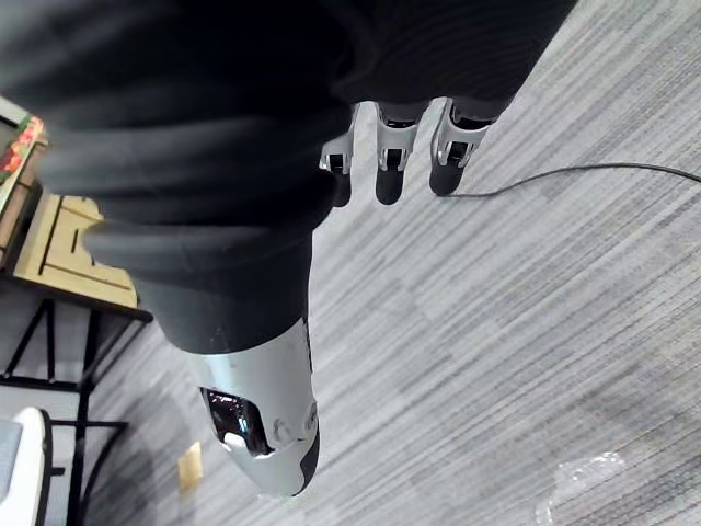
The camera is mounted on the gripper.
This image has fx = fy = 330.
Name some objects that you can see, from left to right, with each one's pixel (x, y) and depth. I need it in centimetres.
white chair: [26, 439], 95.5 cm
yellow paper piece: [191, 471], 99.5 cm
clear plastic wrapper: [581, 484], 48.2 cm

